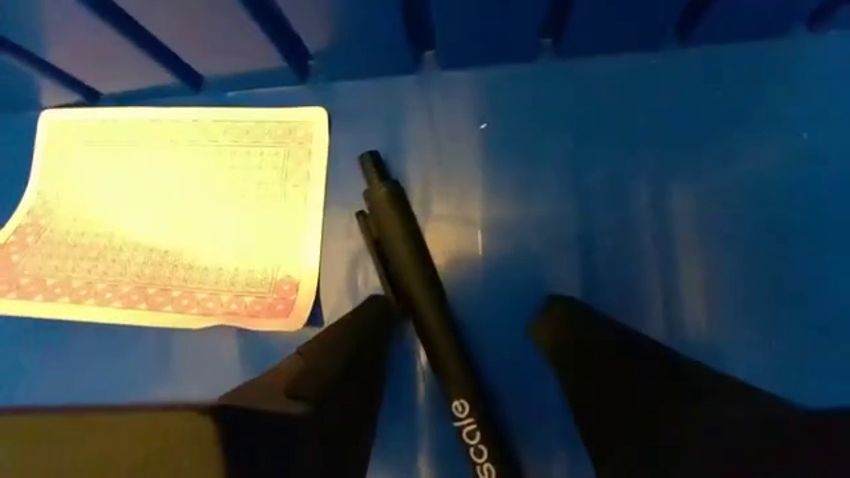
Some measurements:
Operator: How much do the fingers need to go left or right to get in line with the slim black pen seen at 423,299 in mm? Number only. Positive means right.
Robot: -13
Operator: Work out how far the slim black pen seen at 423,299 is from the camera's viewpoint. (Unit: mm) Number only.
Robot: 105
